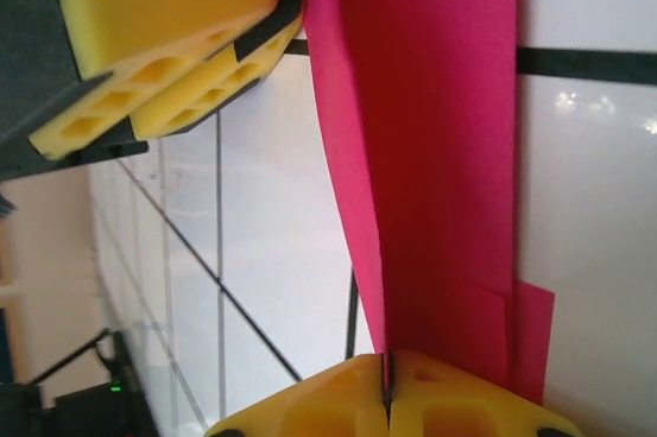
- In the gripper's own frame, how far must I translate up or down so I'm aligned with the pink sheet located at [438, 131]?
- Up by 4.7 centimetres.
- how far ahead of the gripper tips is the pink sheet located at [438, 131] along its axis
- 1.4 centimetres.
